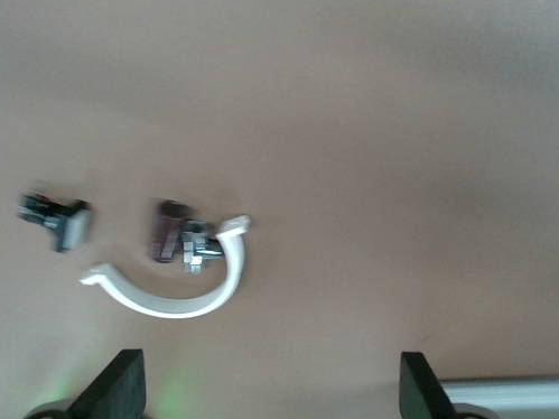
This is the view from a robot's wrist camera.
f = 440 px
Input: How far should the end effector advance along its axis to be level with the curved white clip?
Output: 13.0 inches
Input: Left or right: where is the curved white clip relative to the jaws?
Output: left
